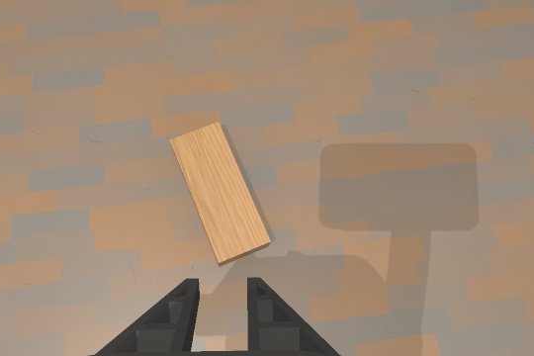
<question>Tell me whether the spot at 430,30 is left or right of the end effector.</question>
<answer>Pretty sure it's right.</answer>
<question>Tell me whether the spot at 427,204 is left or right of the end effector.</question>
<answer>Pretty sure it's right.</answer>
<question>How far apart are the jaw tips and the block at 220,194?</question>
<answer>That's about 0.104 m.</answer>
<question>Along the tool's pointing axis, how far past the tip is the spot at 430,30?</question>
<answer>About 0.191 m along the axis.</answer>
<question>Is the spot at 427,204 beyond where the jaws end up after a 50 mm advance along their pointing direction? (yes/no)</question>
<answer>yes</answer>
